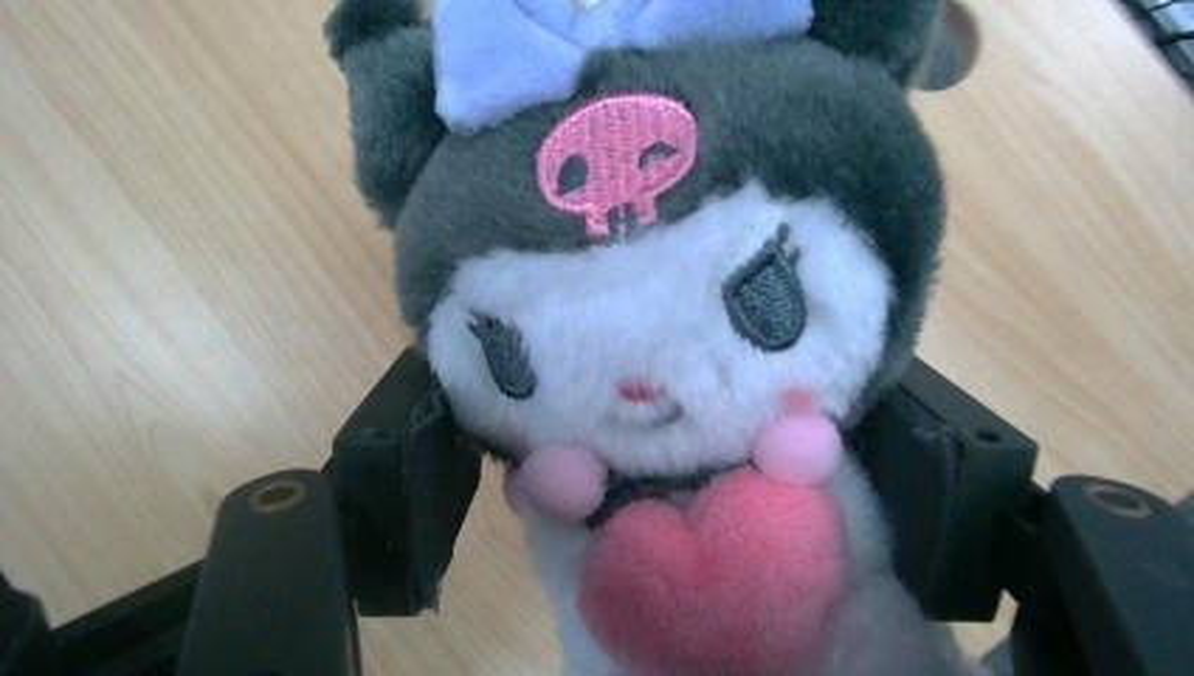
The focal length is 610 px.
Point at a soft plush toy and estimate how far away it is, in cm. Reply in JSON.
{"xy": [649, 176], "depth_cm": 6.5}
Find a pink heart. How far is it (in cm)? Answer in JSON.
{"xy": [713, 576], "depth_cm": 6.8}
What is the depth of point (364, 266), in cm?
29.6
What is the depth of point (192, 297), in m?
0.296
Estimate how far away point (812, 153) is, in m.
0.064
